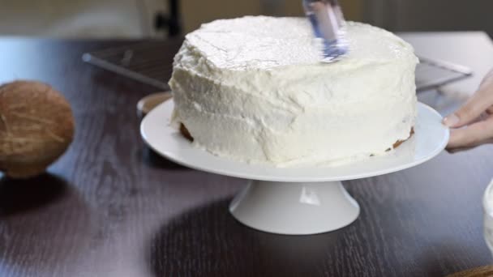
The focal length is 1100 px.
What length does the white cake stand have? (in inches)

around 11.0 in

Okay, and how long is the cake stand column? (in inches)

around 4.9 in

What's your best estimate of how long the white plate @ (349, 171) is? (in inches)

around 10.6 in

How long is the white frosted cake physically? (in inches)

around 8.9 in

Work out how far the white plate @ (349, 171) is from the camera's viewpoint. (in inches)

around 38.6 in

